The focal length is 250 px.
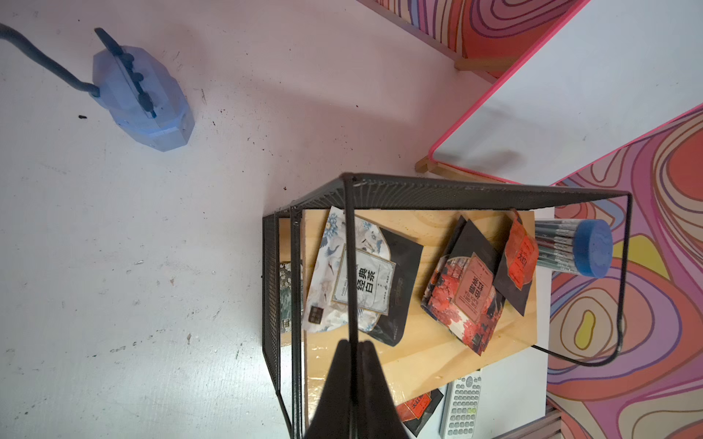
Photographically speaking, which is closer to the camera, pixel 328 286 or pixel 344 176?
pixel 344 176

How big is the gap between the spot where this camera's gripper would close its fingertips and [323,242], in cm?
8.6

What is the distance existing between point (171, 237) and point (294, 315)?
18.0 centimetres

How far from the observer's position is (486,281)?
241mm

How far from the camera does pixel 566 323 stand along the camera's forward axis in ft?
2.139

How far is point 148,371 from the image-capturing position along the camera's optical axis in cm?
25.6

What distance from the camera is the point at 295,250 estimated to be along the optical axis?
0.185 metres

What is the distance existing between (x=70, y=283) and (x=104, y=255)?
0.033 meters

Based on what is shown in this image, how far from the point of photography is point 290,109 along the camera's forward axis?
0.326 metres

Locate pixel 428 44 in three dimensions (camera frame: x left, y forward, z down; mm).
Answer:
(-140, 448, -294)

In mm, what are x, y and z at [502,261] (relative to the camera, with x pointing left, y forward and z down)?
(-155, 252, 44)

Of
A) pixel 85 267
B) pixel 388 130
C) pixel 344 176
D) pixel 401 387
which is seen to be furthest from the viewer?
pixel 388 130

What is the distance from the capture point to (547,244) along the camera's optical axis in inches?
13.02

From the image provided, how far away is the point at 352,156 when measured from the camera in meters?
0.367

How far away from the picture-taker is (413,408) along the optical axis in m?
0.413

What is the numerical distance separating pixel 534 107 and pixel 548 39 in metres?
0.093

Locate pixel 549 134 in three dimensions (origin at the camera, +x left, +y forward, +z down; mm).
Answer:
(-296, 367, -114)

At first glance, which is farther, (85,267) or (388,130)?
(388,130)

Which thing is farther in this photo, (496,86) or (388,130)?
(388,130)

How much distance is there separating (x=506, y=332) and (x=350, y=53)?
399 millimetres

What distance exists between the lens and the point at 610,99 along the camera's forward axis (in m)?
0.321

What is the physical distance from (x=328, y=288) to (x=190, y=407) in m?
0.247

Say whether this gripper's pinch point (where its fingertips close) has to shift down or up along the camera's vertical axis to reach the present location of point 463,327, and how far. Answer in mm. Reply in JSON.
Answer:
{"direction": "down", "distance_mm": 45}

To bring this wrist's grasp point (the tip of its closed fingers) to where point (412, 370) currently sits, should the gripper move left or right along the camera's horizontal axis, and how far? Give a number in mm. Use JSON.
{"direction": "right", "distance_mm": 51}

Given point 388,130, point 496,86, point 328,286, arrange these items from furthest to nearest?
point 388,130 > point 496,86 > point 328,286

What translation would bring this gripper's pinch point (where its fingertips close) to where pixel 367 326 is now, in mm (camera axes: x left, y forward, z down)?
(-11, 84, 25)

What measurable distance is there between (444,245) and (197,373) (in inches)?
11.82
